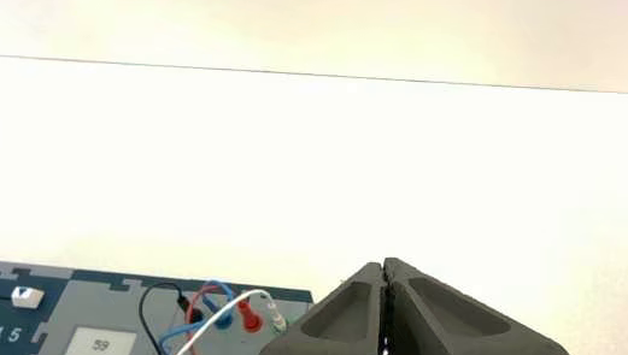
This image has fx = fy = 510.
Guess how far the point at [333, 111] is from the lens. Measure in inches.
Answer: 24.1
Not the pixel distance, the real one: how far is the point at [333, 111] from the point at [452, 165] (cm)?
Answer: 15.9
